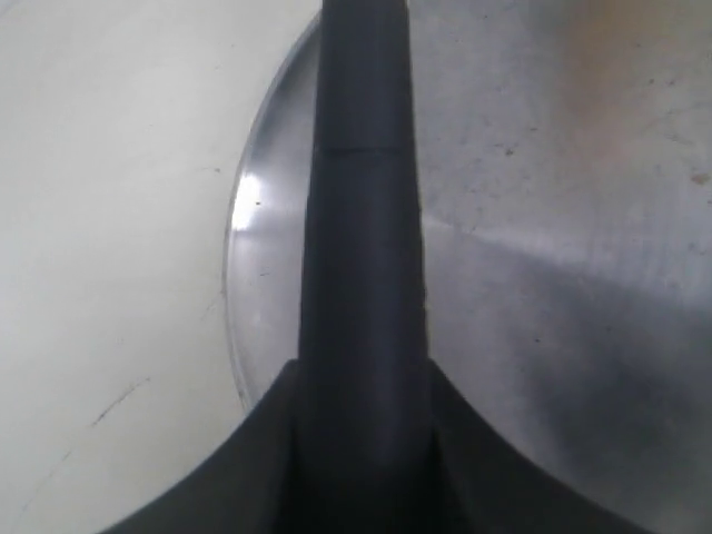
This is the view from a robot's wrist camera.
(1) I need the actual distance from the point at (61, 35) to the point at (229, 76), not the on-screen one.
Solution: 25.3 cm
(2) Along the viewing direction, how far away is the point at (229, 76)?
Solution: 28.0 cm
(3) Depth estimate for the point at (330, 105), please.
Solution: 9.9 cm
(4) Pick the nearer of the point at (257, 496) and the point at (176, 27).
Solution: the point at (257, 496)
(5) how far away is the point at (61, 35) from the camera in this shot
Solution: 44.5 cm
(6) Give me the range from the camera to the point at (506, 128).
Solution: 16.8 cm
